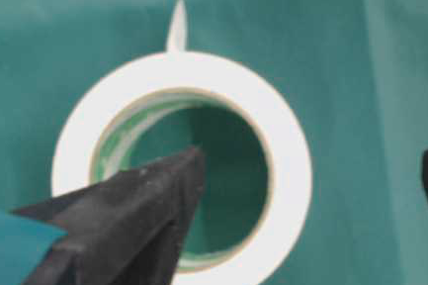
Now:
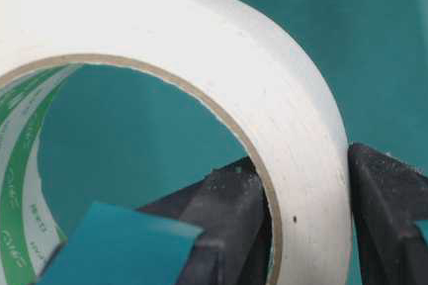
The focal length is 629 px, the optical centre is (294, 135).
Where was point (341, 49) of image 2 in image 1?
[299, 90]
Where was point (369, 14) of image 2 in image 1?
[325, 60]
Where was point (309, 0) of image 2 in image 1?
[271, 45]
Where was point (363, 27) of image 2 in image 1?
[320, 71]
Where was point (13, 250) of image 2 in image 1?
out of view
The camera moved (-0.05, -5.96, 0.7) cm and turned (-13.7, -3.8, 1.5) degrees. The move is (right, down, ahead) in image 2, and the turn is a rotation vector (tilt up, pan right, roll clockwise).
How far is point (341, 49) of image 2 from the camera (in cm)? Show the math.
Same point in image 1: (299, 90)
Lens distortion: small
Without the rotation = (299, 90) rotated by (13.7, 3.8, -1.5) degrees = (339, -68)
Disparity in y = -68 - 49 = -117 px
Pixels from centre = -68 - 135 = -203 px
Depth = (focal length * move down - pixels from centre * move ahead) / disparity = (629 * (-5.96) - (-203) * 0.7) / (-117) = (-3748.84 - (-142.1)) / (-117) = -3606.74 / (-117) = 30.8 cm
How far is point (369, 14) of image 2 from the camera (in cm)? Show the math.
Same point in image 1: (325, 60)
Lens distortion: small
Without the rotation = (325, 60) rotated by (13.7, 3.8, -1.5) degrees = (366, -103)
Disparity in y = -103 - 14 = -117 px
Pixels from centre = -103 - 135 = -238 px
Depth = (focal length * move down - pixels from centre * move ahead) / disparity = (629 * (-5.96) - (-238) * 0.7) / (-117) = (-3748.84 - (-166.6)) / (-117) = -3582.24 / (-117) = 30.6 cm
